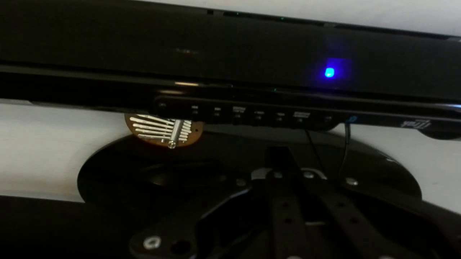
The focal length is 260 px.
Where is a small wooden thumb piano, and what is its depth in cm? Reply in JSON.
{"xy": [162, 130], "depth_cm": 22.8}
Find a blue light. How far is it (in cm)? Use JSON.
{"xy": [329, 72], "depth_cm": 16.1}
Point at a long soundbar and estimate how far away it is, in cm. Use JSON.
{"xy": [108, 40], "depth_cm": 15.2}
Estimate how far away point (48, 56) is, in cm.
14.4
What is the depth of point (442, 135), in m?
0.187
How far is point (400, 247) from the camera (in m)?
0.075
